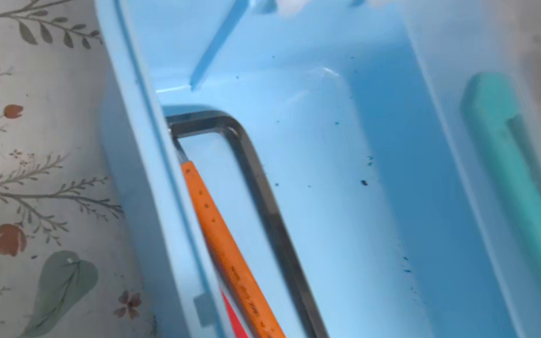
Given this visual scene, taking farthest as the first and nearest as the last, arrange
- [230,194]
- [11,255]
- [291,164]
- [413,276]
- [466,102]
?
1. [413,276]
2. [291,164]
3. [230,194]
4. [466,102]
5. [11,255]

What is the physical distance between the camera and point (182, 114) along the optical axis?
0.575 feet

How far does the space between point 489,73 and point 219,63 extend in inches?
3.94

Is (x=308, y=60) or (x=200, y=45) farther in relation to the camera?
(x=308, y=60)

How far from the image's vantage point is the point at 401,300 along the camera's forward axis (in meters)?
0.213

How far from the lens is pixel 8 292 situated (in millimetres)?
120

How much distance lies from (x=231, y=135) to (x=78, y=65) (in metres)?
0.072

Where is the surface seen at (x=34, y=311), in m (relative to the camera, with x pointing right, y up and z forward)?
(-0.085, -0.048, 0.123)

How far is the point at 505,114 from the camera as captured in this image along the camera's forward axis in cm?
14.6

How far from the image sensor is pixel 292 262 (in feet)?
0.592

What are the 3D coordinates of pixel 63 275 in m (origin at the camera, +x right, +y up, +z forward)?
(-0.078, -0.037, 0.132)

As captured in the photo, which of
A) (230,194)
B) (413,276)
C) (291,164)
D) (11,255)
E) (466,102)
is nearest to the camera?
(11,255)

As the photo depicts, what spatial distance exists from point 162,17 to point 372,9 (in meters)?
0.093

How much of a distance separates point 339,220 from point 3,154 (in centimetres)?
15.5

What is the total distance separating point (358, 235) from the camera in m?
0.210

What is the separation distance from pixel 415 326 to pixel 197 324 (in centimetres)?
16.5

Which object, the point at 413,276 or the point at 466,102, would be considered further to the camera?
the point at 413,276

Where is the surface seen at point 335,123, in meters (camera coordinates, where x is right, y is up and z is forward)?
(0.032, 0.021, 0.223)

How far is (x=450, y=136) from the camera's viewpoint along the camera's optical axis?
0.149 m

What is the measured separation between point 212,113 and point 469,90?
98mm

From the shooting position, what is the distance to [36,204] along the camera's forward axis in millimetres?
135

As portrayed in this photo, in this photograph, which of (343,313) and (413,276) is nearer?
(343,313)

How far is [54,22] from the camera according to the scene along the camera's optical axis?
160 mm
